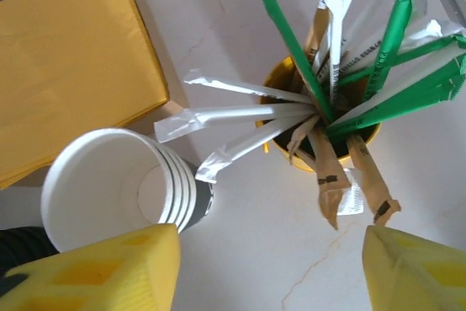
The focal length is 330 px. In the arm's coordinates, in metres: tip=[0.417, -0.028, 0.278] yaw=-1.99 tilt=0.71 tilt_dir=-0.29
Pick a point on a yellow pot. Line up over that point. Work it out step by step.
Yellow pot: pixel (279, 79)
Where the gripper would land: (298, 211)
Offset right in the picture ~ -0.011 m
Offset up in the picture ~ 0.108 m
Picture right, in the arm's axes = (cos(yaw), sin(yaw)) = (cos(-1.99), sin(-1.99)) = (-0.407, -0.913)
Picture up, in the arm's axes = (-sin(yaw), cos(yaw)) = (0.913, -0.407)
Move = offset right * picture right + offset up * picture up = -0.011 * (-0.407, -0.913) + 0.108 * (0.913, -0.407) = (0.103, -0.034) m
Target = tip + move = (0.417, -0.028) + (0.103, -0.034) = (0.520, -0.062) m
Distance to move = sqrt(0.103**2 + (-0.034)**2) = 0.108 m
Already lined up (within 0.02 m)? 0.108 >= 0.02, so no
